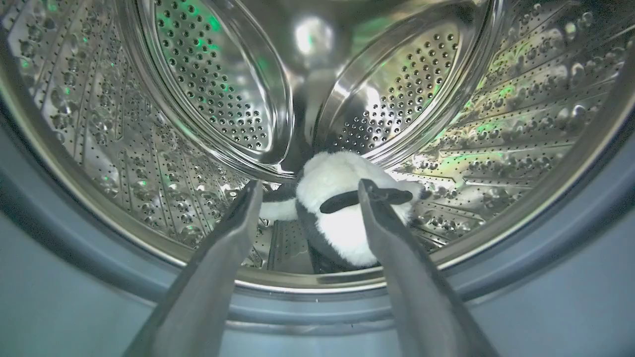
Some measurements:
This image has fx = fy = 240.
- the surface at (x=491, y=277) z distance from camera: 17 cm
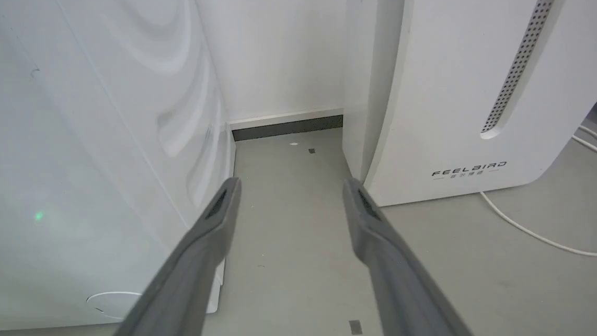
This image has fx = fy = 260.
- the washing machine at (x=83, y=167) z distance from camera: 19 cm
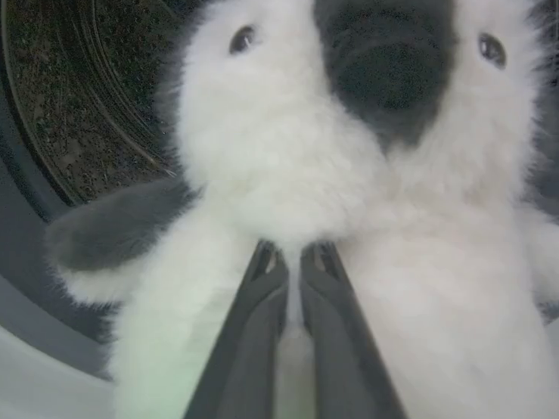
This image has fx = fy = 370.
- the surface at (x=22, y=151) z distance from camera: 21 cm
